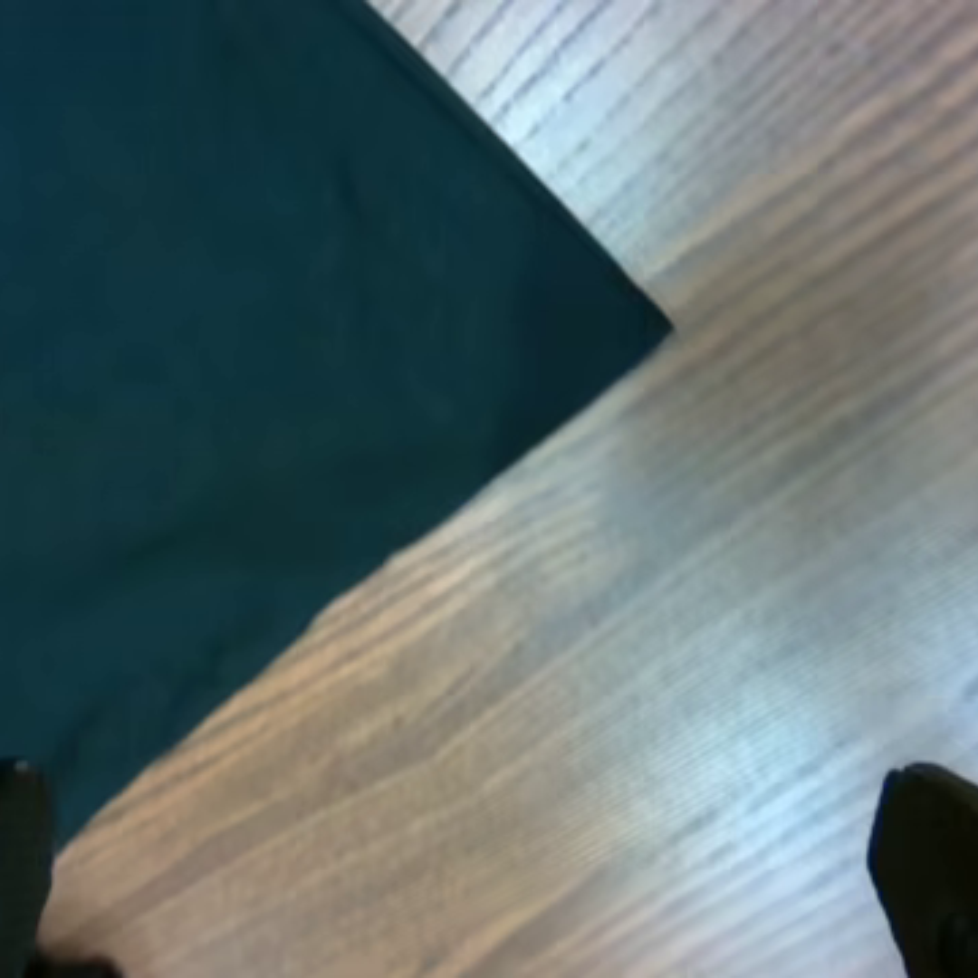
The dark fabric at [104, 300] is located 0.26 meters from the end effector's fingertips.
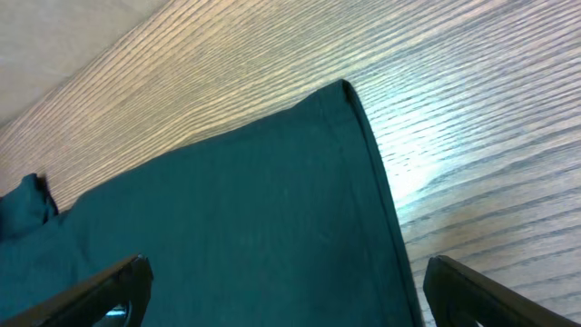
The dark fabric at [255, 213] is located 0.15 meters from the end effector's fingertips.
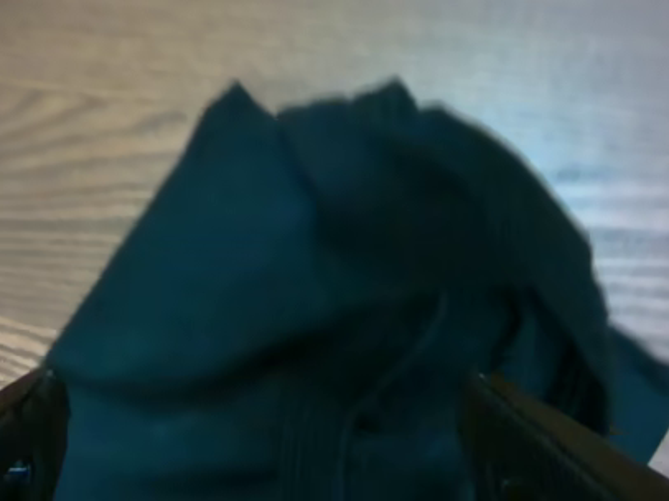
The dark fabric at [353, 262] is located 0.14 meters from the end effector's fingertips.
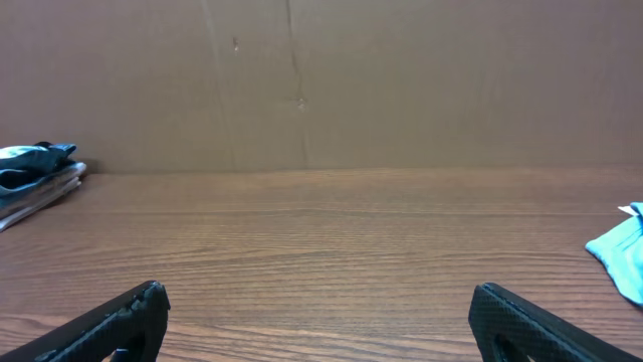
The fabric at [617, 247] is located 0.43 meters from the end effector's fingertips.
